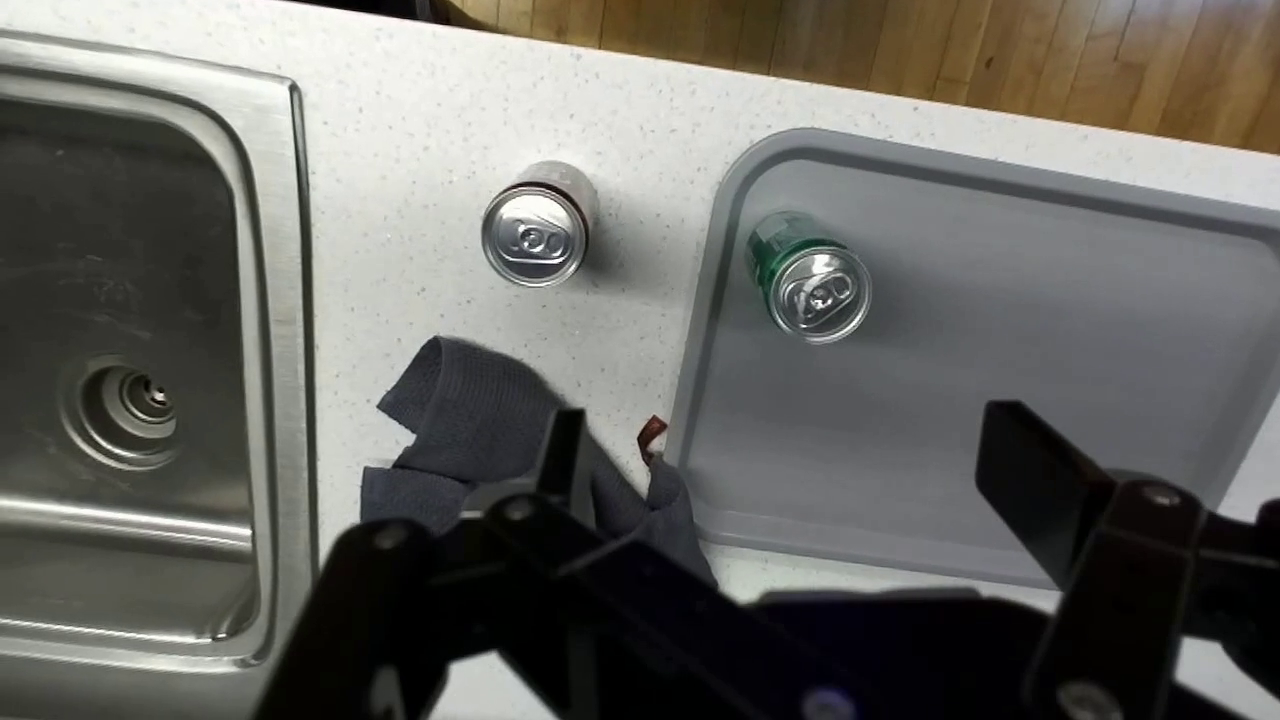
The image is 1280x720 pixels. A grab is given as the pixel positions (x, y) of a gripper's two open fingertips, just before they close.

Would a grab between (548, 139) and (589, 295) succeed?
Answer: Yes

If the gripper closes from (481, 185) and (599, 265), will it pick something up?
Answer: Yes

